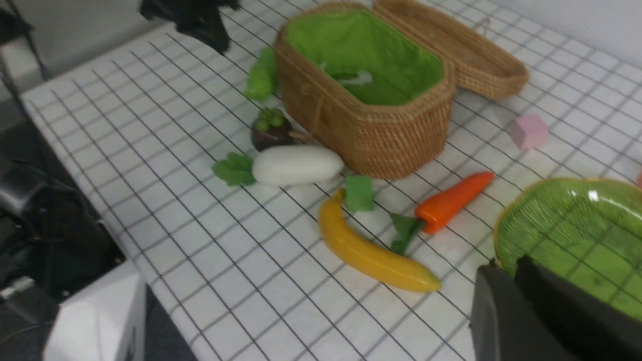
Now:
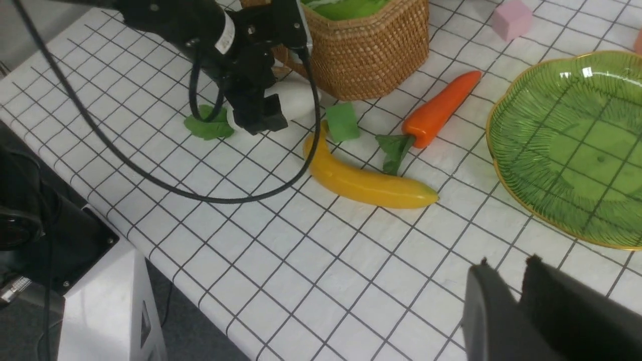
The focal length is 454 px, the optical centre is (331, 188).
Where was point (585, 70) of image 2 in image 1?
[590, 193]
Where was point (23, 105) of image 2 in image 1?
[58, 113]
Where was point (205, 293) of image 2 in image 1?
[199, 334]
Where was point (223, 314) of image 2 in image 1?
[213, 358]
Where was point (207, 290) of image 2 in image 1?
[202, 331]
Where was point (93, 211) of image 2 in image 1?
[106, 228]
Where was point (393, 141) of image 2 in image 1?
[406, 222]
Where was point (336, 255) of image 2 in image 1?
[333, 323]
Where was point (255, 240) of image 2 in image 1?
[256, 291]
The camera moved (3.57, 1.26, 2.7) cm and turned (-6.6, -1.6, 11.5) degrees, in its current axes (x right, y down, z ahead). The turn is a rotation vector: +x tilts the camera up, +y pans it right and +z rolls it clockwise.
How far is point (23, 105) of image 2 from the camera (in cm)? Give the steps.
Match in image 1: (58, 113)
Lens distortion: small
Corrected for the turn = (58, 113) rotated by (6.6, 1.6, -11.5) degrees = (55, 116)
Shift in x = 55 − 23 = 32 px
Pixels from centre = 55 − 331 = -276 px
Depth = (focal length × move right − pixels from centre × move ahead) ÷ shift = (454 × 3.57 − (-276) × 2.7) ÷ 32 = (1620.78 − (-745.2)) ÷ 32 = 2365.98 ÷ 32 = 73.9 cm
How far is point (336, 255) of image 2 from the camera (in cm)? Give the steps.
Match in image 1: (333, 323)
Lens distortion: small
Corrected for the turn = (333, 323) rotated by (6.6, 1.6, -11.5) degrees = (366, 264)
Shift in x = 366 − 336 = 30 px
Pixels from centre = 366 − 331 = 35 px
Depth = (focal length × move right − pixels from centre × move ahead) ÷ shift = (454 × 3.57 − 35 × 2.7) ÷ 30 = (1620.78 − 94.5) ÷ 30 = 1526.28 ÷ 30 = 50.9 cm
